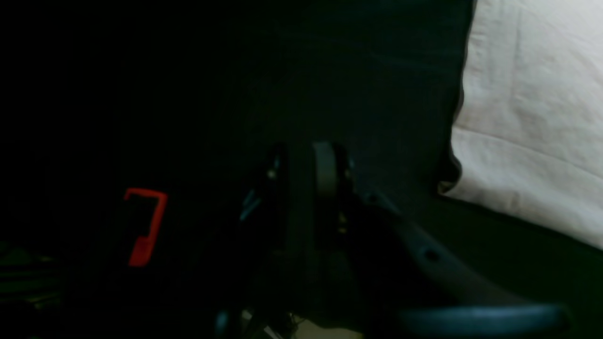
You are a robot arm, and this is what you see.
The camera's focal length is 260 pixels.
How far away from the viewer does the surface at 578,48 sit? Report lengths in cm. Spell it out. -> Twenty-six centimetres.
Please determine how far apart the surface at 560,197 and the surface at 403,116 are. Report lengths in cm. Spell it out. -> Fifteen centimetres.
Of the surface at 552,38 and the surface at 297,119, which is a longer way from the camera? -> The surface at 552,38.
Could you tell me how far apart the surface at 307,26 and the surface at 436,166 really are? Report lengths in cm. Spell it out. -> Eighteen centimetres.
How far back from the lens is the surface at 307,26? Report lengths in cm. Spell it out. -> Twenty-five centimetres.
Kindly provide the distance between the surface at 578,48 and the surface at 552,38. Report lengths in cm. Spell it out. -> Three centimetres.
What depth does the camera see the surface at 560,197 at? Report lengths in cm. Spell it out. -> Twenty-one centimetres.
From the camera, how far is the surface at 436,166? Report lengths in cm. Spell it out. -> Twenty-two centimetres.
